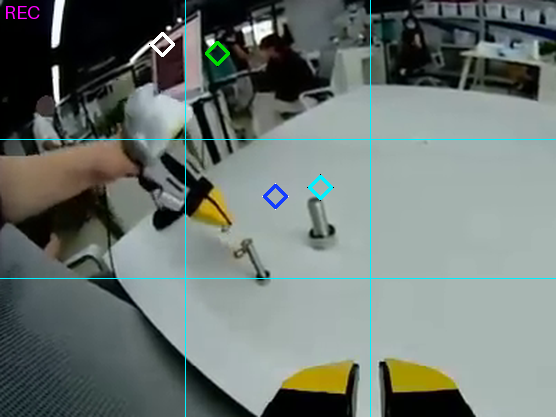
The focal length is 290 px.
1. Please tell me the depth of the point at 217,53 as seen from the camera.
1807 mm
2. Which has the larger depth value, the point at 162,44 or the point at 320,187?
the point at 162,44
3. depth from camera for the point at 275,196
540 mm
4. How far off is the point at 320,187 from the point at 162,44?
782 mm
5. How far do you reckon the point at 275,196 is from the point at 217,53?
1709 mm
